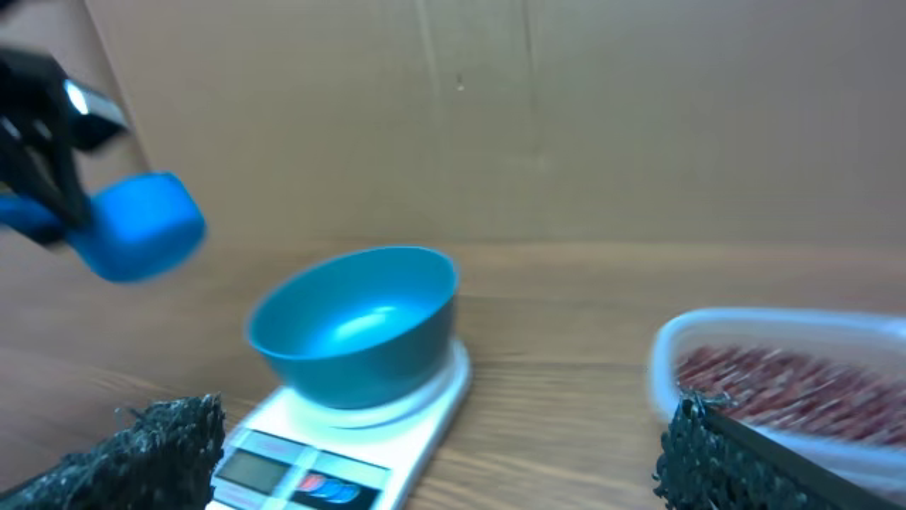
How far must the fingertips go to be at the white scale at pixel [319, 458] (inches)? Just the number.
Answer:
10.6
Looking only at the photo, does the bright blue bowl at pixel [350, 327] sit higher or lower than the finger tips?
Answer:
higher
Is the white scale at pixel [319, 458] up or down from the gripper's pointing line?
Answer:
down
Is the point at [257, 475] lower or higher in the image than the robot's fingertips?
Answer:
lower
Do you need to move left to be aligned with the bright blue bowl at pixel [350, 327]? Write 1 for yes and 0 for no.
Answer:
1
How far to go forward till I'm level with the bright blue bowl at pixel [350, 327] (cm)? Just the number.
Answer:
29.3
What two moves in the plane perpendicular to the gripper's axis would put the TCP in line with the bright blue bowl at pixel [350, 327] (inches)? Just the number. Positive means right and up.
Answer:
[-3.8, -6.8]
